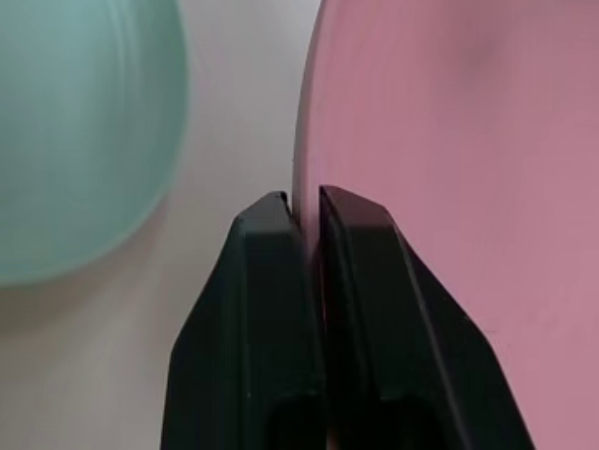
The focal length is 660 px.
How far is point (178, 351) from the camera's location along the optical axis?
70 millimetres

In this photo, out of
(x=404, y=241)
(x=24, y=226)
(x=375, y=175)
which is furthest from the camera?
(x=24, y=226)

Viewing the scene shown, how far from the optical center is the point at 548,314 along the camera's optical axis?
0.133 metres

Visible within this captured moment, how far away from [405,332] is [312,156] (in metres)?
0.030

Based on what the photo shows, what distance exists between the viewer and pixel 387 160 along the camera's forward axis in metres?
0.117

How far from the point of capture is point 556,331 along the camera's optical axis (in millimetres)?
133

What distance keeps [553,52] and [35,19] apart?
158 mm

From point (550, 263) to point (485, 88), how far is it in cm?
3.7

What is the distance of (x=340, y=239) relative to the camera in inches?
3.14

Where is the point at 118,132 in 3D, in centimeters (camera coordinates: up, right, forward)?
(3.2, -6.3, 22.3)

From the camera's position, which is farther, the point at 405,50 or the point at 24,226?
the point at 24,226

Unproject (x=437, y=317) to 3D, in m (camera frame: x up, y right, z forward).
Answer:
(-0.010, 0.015, 0.073)

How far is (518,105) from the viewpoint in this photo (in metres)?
0.137

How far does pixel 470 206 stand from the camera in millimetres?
128

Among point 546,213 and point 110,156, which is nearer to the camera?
point 546,213

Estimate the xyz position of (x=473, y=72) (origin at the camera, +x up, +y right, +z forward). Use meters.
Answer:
(0.031, 0.035, 0.132)

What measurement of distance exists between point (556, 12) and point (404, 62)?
0.050m

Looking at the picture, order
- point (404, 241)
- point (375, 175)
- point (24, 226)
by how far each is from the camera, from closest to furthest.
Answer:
point (404, 241)
point (375, 175)
point (24, 226)

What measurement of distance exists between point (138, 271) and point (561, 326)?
5.06 inches

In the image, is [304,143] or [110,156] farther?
[110,156]

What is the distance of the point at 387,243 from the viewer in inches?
3.12

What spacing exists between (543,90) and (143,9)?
166 millimetres

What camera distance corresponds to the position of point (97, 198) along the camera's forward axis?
207 millimetres
